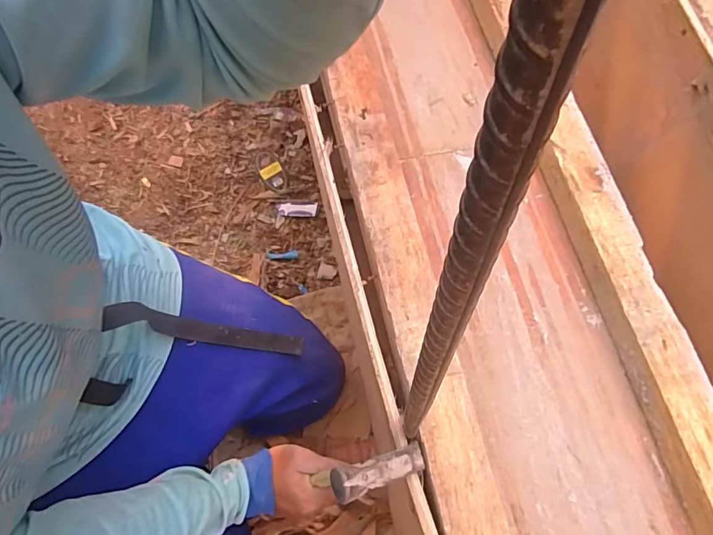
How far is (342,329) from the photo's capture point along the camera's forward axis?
778 mm

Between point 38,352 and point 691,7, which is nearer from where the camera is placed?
point 38,352

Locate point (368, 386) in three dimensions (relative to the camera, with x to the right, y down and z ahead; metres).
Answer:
(0.019, 0.190, 0.736)

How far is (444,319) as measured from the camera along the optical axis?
0.21 meters

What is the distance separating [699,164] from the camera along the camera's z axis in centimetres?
56.4

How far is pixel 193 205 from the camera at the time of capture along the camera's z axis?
873mm

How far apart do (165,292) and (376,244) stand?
9.88 inches

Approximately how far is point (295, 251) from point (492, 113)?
2.429ft

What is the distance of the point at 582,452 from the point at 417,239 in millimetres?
274

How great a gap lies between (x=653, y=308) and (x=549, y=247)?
123 millimetres

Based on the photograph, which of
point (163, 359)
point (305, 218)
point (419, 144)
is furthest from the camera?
point (305, 218)

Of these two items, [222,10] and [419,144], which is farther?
[419,144]

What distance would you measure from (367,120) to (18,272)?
1.319 ft

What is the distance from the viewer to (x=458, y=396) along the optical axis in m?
0.44

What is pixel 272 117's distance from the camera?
0.93m

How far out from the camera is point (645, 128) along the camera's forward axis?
633 millimetres

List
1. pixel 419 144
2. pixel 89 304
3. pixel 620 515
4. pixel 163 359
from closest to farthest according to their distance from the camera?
1. pixel 89 304
2. pixel 620 515
3. pixel 163 359
4. pixel 419 144

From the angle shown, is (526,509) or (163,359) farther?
(163,359)

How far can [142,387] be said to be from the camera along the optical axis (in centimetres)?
51.9

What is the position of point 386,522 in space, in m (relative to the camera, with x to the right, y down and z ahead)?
(0.044, 0.374, 0.674)

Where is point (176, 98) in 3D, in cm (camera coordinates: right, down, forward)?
(-10.2, -9.6, 26.1)

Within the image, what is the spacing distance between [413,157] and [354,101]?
101 mm

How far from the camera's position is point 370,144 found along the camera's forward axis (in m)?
0.55
